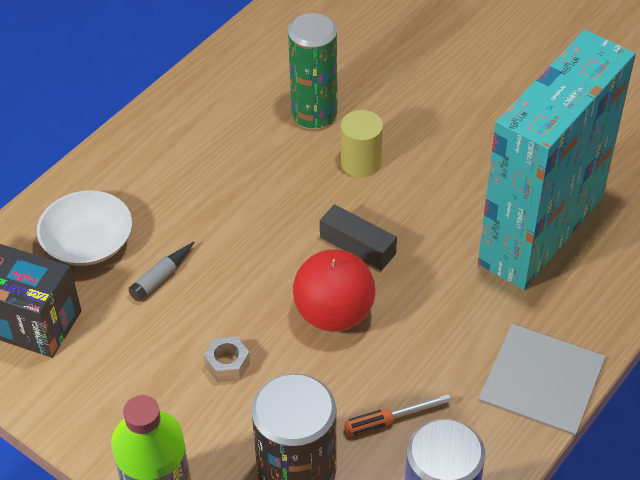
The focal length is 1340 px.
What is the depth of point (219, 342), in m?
1.32
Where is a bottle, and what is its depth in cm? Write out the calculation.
Position in the image: (149, 443)
Endpoints: (112, 446), (182, 434)
Span in the image = √((182 − 112)² + (446 − 434)²) = 71 px
Real span ≈ 6.0 cm
Distance = focal length × real span / span in the image = 1340 × 6.0 / 71 = 113.2 cm
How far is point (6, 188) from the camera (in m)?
2.65
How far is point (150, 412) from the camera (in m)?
1.12
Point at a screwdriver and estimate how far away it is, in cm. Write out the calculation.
Position in the image: (388, 416)
Endpoints: (345, 429), (449, 397)
Span in the image = √((449 − 345)² + (429 − 397)²) = 109 px
Real span ≈ 10.6 cm
Distance = focal length × real span / span in the image = 1340 × 10.6 / 109 = 130.3 cm
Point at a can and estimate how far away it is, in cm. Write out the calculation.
Position in the image: (295, 429)
Endpoints: (253, 427), (335, 426)
Span in the image = √((335 − 253)² + (427 − 426)²) = 82 px
Real span ≈ 7.1 cm
Distance = focal length × real span / span in the image = 1340 × 7.1 / 82 = 116.0 cm
